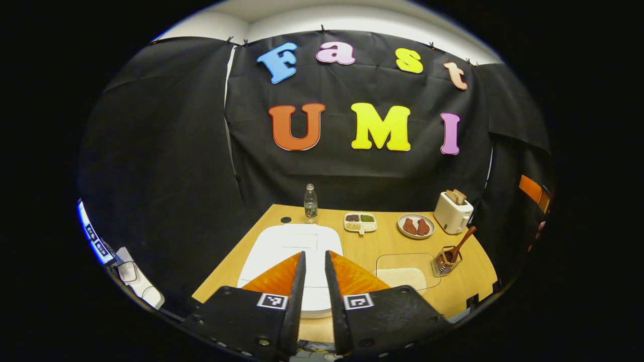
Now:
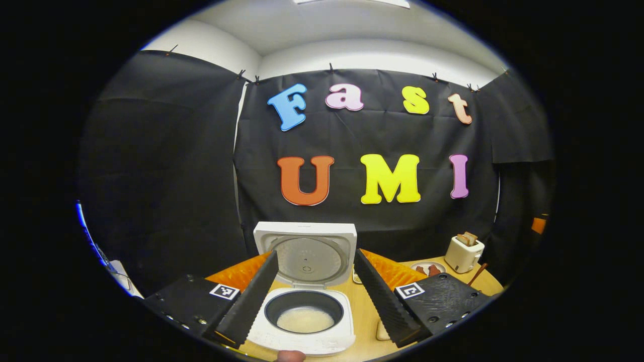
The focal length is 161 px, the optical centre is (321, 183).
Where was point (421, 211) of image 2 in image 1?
[412, 161]
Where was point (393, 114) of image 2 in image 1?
[385, 70]
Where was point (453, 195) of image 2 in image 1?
[443, 150]
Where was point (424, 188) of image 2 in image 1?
[415, 139]
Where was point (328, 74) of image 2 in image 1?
[319, 34]
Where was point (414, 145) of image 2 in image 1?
[405, 98]
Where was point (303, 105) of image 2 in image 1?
[293, 60]
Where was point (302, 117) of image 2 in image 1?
[292, 71]
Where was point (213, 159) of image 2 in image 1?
[205, 116]
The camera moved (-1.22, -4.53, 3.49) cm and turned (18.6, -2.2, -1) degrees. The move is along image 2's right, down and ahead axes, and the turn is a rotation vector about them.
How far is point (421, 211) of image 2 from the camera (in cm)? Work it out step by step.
Match in image 1: (412, 161)
Lens distortion: too large to triangulate
Depth ~ 75.6 cm
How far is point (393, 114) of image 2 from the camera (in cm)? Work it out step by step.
Match in image 1: (385, 70)
Lens distortion: too large to triangulate
Depth ~ 79.1 cm
